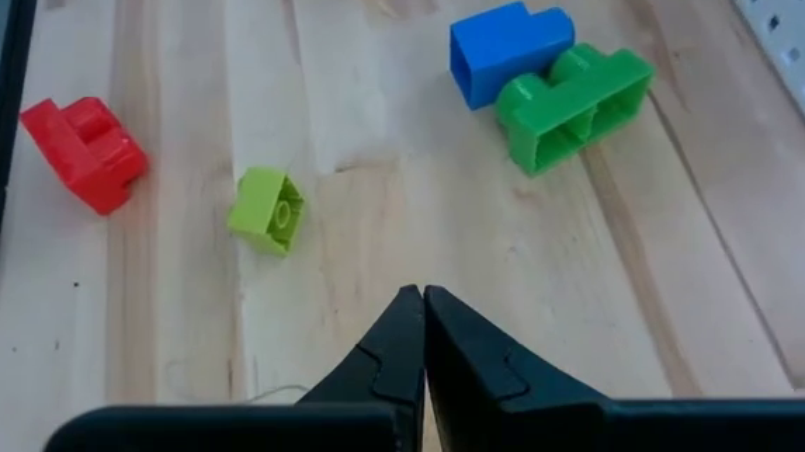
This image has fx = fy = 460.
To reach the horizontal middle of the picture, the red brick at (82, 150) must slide right.
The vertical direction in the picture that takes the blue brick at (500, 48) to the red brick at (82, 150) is down.
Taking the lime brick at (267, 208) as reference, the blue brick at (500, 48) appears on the right side in the photo.
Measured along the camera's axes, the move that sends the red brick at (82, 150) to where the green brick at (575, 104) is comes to 0.238 meters right, 0.014 meters up and 0.031 meters back.
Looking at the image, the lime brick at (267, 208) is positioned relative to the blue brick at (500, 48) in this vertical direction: down.
